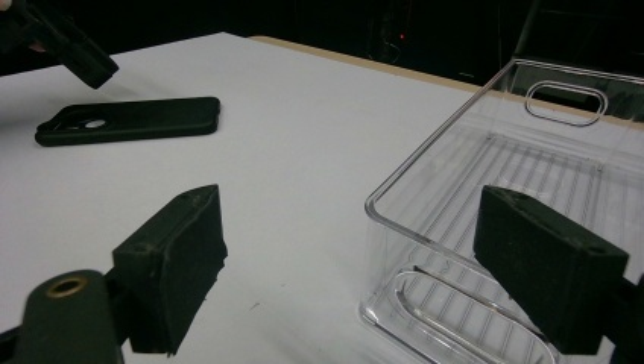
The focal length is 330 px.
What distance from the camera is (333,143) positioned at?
0.315m

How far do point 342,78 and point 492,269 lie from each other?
16.08 inches

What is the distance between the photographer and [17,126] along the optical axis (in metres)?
0.335

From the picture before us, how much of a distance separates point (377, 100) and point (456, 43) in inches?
66.17

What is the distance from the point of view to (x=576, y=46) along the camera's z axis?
4.588ft

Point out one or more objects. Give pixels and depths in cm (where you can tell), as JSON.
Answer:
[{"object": "clear tray", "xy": [426, 152]}, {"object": "phone case", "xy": [129, 123], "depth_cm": 32.4}]

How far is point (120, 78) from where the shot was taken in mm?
453

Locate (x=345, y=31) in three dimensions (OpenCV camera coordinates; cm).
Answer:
(11.9, -73.7, 161.0)

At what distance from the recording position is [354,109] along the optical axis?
37.6 centimetres

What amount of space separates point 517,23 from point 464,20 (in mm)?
275

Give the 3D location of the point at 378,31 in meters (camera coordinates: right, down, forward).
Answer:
(0.328, -0.856, 1.869)

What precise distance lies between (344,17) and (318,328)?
5.426 feet

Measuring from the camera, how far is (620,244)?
0.688 ft

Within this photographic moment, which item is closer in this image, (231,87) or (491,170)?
(491,170)

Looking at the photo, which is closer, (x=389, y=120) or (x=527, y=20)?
(x=389, y=120)

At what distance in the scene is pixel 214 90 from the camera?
1.382ft

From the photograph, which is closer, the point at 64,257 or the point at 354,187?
the point at 64,257

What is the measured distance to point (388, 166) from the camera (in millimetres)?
285
